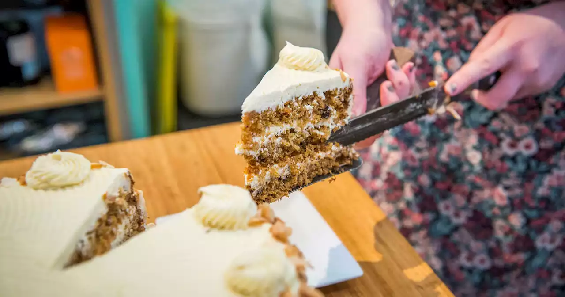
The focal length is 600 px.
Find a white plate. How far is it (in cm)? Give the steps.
Position in the image: (313, 241)
Endpoints: (165, 215), (357, 276)
Apparent size = √((357 - 165)² + (276 - 215)²) = 201 px
Actual size ≈ 18.5 cm
Depth = focal length × actual size / apparent size = 600 × 18.5 / 201 = 55.2 cm
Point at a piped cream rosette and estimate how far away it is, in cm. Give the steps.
Position in the image: (58, 171)
Endpoints: (25, 177), (90, 164)
Apparent size = √((90 - 25)² + (177 - 164)²) = 66 px
Actual size ≈ 4.8 cm
Depth = focal length × actual size / apparent size = 600 × 4.8 / 66 = 43.6 cm
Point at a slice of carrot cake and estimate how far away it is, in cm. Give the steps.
Position in the image: (294, 123)
Endpoints: (266, 202), (320, 51)
Apparent size = √((320 - 266)² + (202 - 51)²) = 160 px
Actual size ≈ 12.5 cm
Depth = focal length × actual size / apparent size = 600 × 12.5 / 160 = 46.9 cm
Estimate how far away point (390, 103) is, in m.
0.507
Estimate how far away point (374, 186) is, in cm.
71.0
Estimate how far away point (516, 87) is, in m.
0.565
